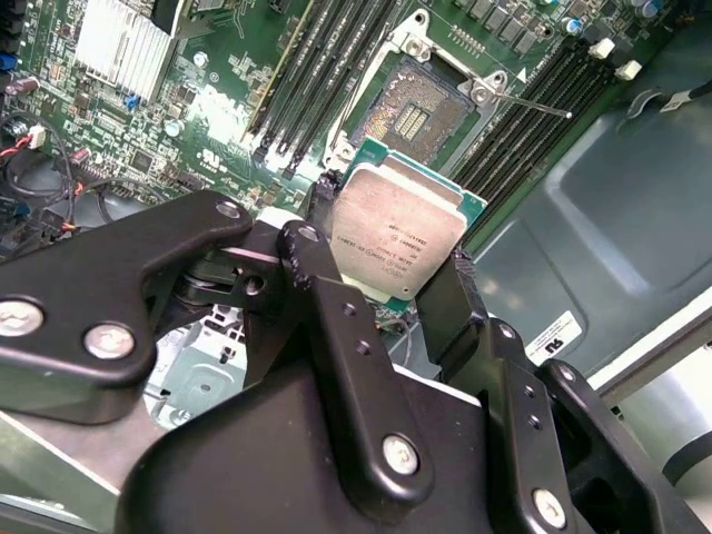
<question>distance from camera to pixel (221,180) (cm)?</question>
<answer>28.9 cm</answer>
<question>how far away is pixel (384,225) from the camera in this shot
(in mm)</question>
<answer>142 mm</answer>
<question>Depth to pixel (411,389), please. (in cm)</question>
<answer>8.7 cm</answer>
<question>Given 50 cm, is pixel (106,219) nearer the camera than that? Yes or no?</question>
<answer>Yes</answer>
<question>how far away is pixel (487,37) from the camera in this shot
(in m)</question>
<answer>0.237 m</answer>
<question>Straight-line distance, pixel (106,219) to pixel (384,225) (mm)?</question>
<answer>235 mm</answer>
